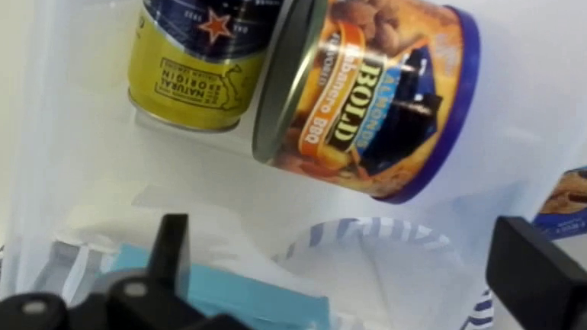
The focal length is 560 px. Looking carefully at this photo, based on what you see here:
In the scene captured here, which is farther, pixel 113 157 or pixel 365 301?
pixel 365 301

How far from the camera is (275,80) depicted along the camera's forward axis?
9.03 inches

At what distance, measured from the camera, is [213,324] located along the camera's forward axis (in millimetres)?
95

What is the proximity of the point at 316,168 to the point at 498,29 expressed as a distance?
127 millimetres

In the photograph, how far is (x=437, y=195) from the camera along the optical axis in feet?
1.061

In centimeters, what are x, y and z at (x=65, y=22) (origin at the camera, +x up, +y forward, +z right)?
(7.1, 26.8, -11.3)

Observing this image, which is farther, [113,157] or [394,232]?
[394,232]

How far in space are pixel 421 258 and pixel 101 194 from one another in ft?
0.627

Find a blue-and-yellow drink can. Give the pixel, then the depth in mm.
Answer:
[217, 15], 213 mm

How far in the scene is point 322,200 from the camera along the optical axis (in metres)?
0.323

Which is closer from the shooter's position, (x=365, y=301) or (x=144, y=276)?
(x=144, y=276)

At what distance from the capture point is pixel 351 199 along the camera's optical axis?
1.061 feet

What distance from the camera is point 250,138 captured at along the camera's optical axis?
0.304m

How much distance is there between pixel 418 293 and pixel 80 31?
244mm

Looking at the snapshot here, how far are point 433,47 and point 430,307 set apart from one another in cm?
18.8

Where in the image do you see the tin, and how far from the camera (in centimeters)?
(367, 86), 20.6 centimeters

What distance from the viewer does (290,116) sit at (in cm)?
20.9

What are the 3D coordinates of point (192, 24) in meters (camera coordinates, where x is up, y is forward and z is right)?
(0.055, 0.215, -0.039)

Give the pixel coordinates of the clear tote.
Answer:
(34, 99)

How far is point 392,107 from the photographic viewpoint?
8.25 inches
